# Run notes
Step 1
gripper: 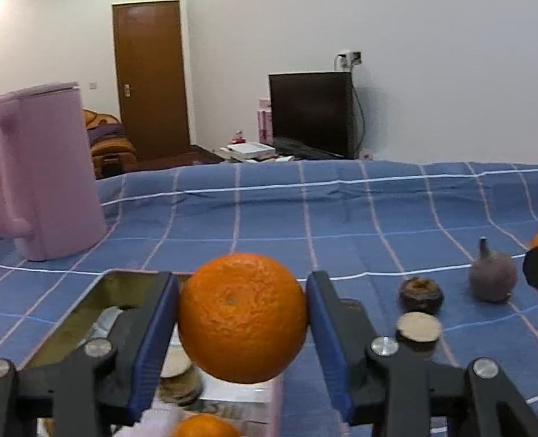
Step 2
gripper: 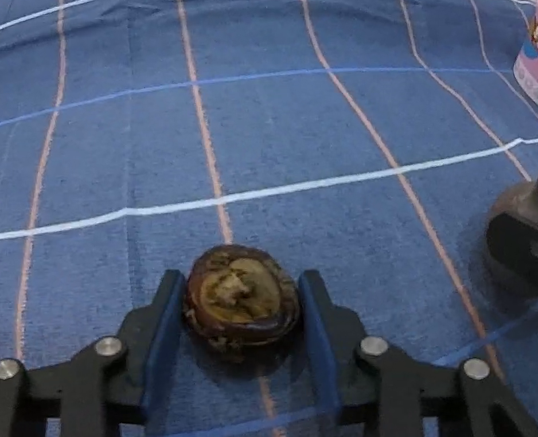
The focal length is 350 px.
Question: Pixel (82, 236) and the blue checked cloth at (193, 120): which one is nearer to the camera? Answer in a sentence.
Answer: Pixel (82, 236) is closest.

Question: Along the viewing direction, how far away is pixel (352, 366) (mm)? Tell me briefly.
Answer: Maybe 77 mm.

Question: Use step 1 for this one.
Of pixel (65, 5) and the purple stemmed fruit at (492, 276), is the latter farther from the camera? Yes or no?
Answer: No.

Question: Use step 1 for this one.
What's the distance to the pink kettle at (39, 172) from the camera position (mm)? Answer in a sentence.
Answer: The camera is 345 mm from the pink kettle at (39, 172).

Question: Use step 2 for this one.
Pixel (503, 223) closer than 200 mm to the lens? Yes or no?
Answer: Yes.

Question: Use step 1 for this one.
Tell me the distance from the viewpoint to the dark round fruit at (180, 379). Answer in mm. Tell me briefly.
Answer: Approximately 190 mm.

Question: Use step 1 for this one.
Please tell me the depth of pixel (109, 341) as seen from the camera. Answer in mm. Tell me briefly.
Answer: About 79 mm.

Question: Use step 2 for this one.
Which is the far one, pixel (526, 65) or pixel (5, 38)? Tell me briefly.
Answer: Probably pixel (526, 65).

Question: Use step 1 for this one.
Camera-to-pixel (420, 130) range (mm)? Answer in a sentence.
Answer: I'd estimate 1427 mm.

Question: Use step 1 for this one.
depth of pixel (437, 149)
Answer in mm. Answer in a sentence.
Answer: It's roughly 1368 mm from the lens.

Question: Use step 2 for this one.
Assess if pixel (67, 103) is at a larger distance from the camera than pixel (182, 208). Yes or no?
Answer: Yes.

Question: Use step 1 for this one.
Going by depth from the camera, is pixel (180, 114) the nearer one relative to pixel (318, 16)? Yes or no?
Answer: No.

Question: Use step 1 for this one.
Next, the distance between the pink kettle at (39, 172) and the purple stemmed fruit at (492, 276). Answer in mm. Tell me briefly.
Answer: Somewhere around 484 mm.

